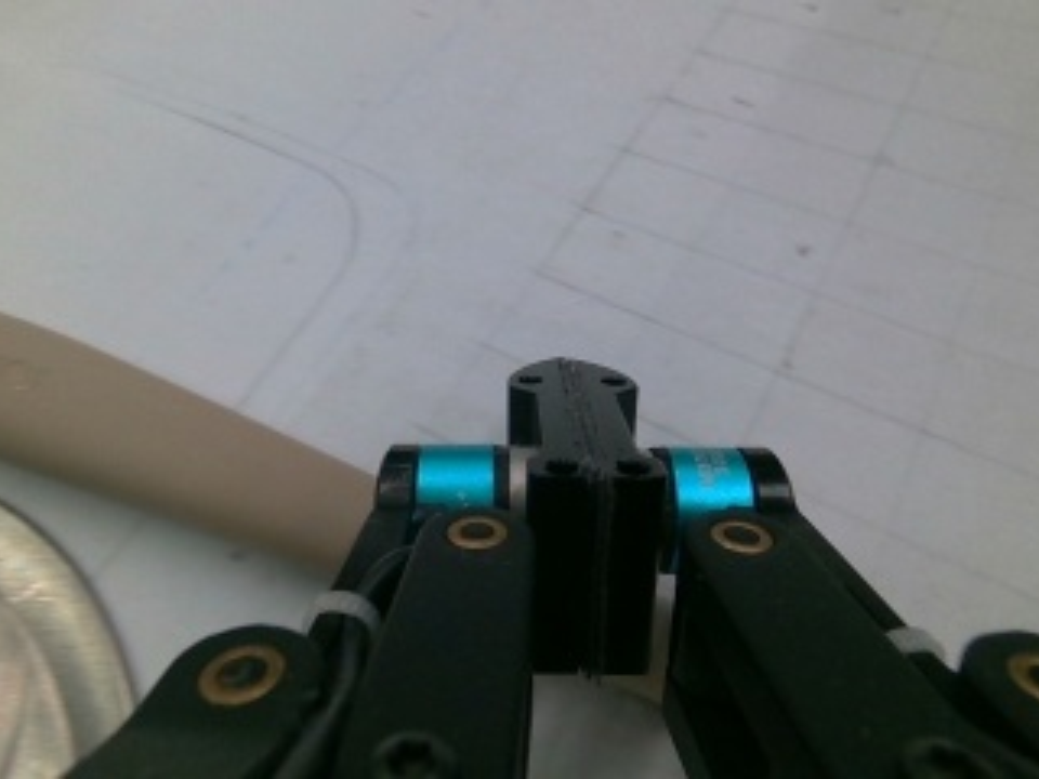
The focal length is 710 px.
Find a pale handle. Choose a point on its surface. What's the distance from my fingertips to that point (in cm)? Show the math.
Where the fingertips would meet: at (557, 435), depth ≈ 11.4 cm
Pale handle: at (8, 384), depth ≈ 11.4 cm
Forward = object depth - fingertip depth = 11.4 - 11.4 = 0.0 cm
Right of the fingertips ≈ -8.9 cm
Down from the fingertips ≈ -0.8 cm
Distance = √(forward² + right² + down²) = √(0.0² + (-8.9)² + (-0.8)²) = 8.9 cm
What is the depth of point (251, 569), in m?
0.111
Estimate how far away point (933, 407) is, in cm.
11.5
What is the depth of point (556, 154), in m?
0.153
